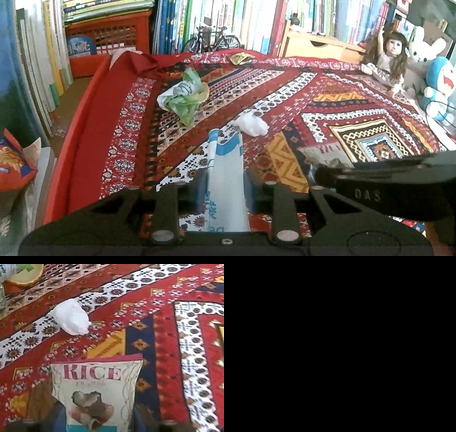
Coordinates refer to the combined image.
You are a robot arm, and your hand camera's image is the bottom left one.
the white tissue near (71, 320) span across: 3 centimetres
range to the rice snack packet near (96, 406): 14 centimetres
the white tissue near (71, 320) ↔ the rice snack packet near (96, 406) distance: 16 centimetres
